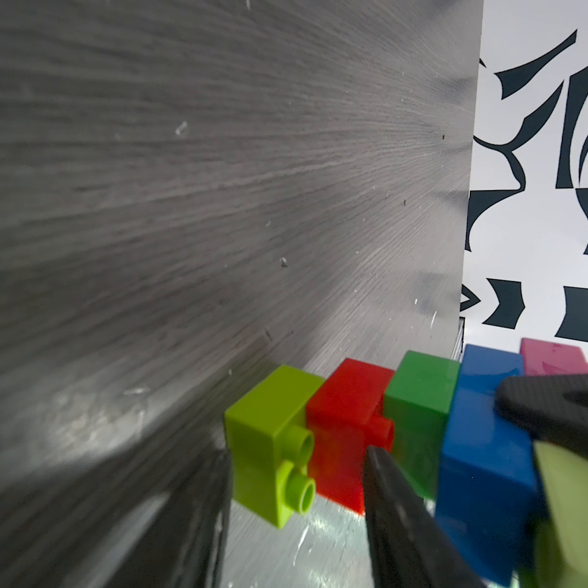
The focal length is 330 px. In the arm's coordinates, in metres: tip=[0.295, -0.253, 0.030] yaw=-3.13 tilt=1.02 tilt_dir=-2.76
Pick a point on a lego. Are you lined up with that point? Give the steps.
Lego: pixel (348, 425)
Where the gripper would land if lowered straight down: (290, 468)
Error right in the image: about 0.007 m
Error up in the image: about 0.014 m
Image right, in the arm's axes = (cos(yaw), sin(yaw)) = (cos(-3.13), sin(-3.13)) = (-1.000, -0.012)
Image up, in the arm's axes = (-sin(yaw), cos(yaw)) = (0.012, -1.000)
Move = error right * image right + error up * image up = 0.007 * (-1.000, -0.012) + 0.014 * (0.012, -1.000) = (-0.007, -0.014) m
New position = tip + move = (0.295, -0.253) + (-0.007, -0.014) = (0.288, -0.267) m
Distance to move = sqrt((-0.007)^2 + (-0.014)^2) = 0.016 m
Lined up (within 0.02 m)? 0.016 < 0.02, so yes
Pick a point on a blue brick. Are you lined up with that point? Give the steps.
Blue brick: pixel (489, 497)
Where the gripper would land if lowered straight down: (290, 468)
Error right in the image: about 0.011 m
Error up in the image: about 0.006 m (as if seen from straight overhead; perspective puts the point's pixel below the landing spot)
Image right, in the arm's axes = (cos(yaw), sin(yaw)) = (cos(-3.13), sin(-3.13)) = (-1.000, -0.012)
Image up, in the arm's axes = (-sin(yaw), cos(yaw)) = (0.012, -1.000)
Move = error right * image right + error up * image up = 0.011 * (-1.000, -0.012) + 0.006 * (0.012, -1.000) = (-0.011, -0.006) m
New position = tip + move = (0.295, -0.253) + (-0.011, -0.006) = (0.284, -0.259) m
Distance to move = sqrt((-0.011)^2 + (-0.006)^2) = 0.013 m
Lined up (within 0.02 m)? 0.013 < 0.02, so yes
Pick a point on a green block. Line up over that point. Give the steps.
Green block: pixel (270, 439)
Where the gripper would land if lowered straight down: (290, 468)
Error right in the image: about -0.008 m
Error up in the image: about 0.013 m
Image right, in the arm's axes = (cos(yaw), sin(yaw)) = (cos(-3.13), sin(-3.13)) = (-1.000, -0.012)
Image up, in the arm's axes = (-sin(yaw), cos(yaw)) = (0.012, -1.000)
Move = error right * image right + error up * image up = -0.008 * (-1.000, -0.012) + 0.013 * (0.012, -1.000) = (0.008, -0.013) m
New position = tip + move = (0.295, -0.253) + (0.008, -0.013) = (0.303, -0.266) m
Distance to move = sqrt(0.008^2 + (-0.013)^2) = 0.015 m
Lined up to begin with (within 0.02 m)? 0.015 < 0.02, so yes
